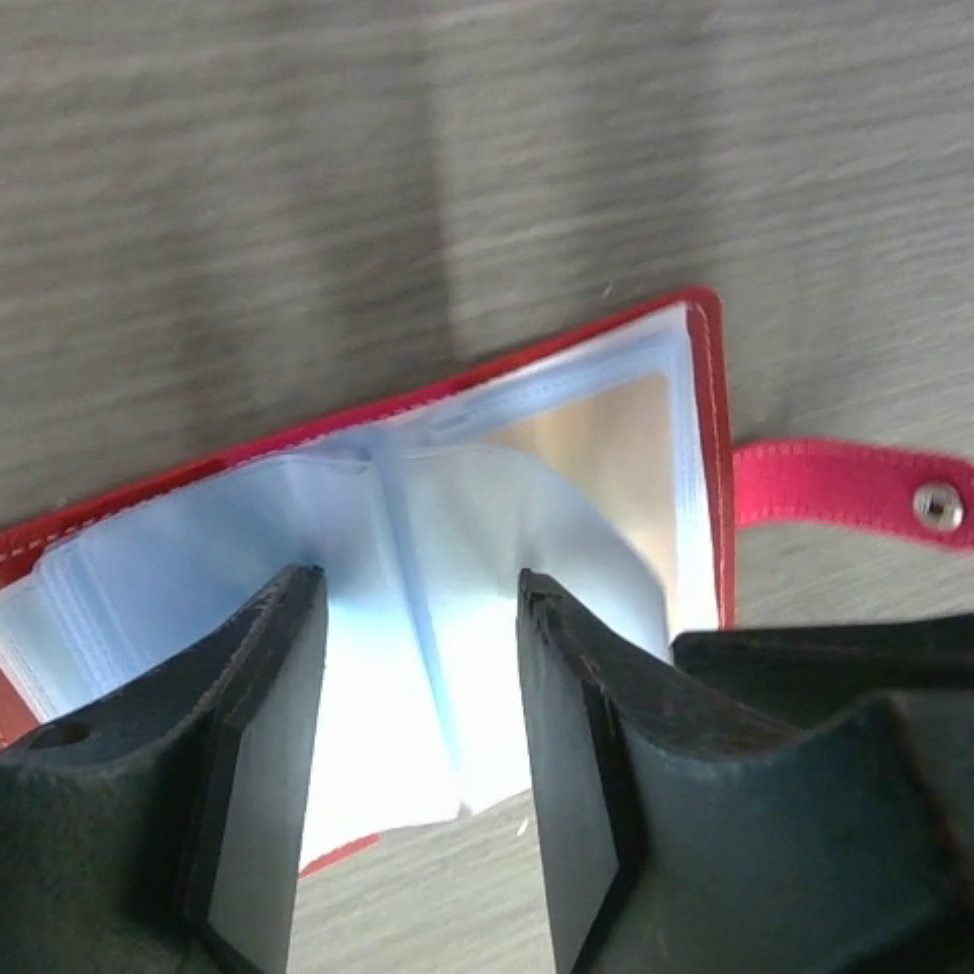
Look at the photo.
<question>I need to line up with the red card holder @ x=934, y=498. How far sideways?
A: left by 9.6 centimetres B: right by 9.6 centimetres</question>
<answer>B</answer>
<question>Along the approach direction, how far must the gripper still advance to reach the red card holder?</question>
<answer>1.0 centimetres</answer>
